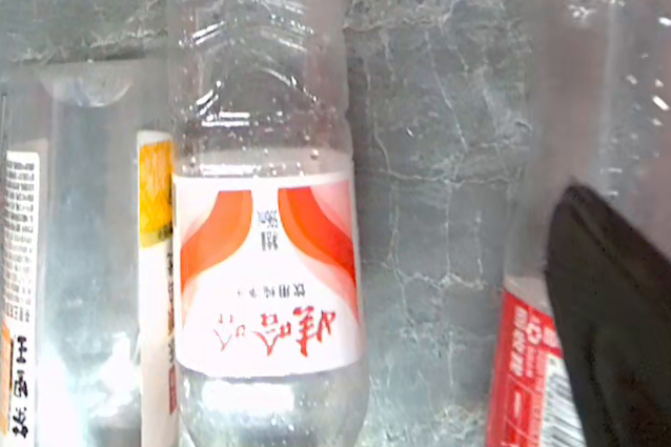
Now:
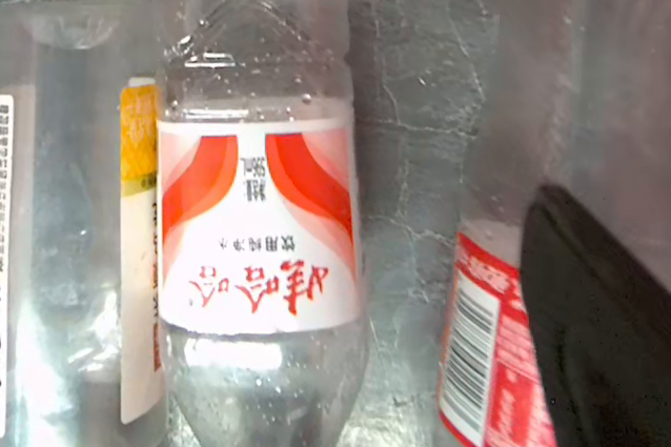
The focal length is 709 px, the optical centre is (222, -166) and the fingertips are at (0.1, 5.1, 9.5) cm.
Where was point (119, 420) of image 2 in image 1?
out of view
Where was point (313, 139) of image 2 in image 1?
[321, 192]
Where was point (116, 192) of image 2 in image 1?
[133, 244]
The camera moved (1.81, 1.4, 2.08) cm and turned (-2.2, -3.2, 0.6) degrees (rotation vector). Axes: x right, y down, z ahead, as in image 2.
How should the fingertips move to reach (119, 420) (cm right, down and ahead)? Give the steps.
In image 1: out of view, so can't triangulate
Depth ≈ 19.9 cm
Right of the camera ≈ -2.9 cm
Down from the camera ≈ 15.4 cm
Offset = (right, down, depth) - fingertips = (-2.9, 15.4, 19.9) - (0.1, 5.1, 9.5) = (-3.0, 10.3, 10.4) cm
Between the fingers? no
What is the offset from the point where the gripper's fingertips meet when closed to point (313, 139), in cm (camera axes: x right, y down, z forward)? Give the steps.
In image 1: (321, 192)
Lens distortion: small
Without the rotation = (321, 192) rotated by (2.2, 3.2, -0.6) degrees = (363, 160)
Disparity in x = 363 - 313 = 50 px
Pixels from centre = 363 - 222 = 141 px
Depth = (focal length × move right - pixels from centre × move ahead) / disparity = (709 × 1.81 - 141 × 2.08) / 50 = (1283.29 - 293.28) / 50 = 990.01 / 50 = 19.8 cm
Right of the camera ≈ 2.6 cm
Down from the camera ≈ 7.9 cm
Offset = (right, down, depth) - fingertips = (2.6, 7.9, 19.8) - (0.1, 5.1, 9.5) = (2.5, 2.8, 10.3) cm
Between the fingers? no
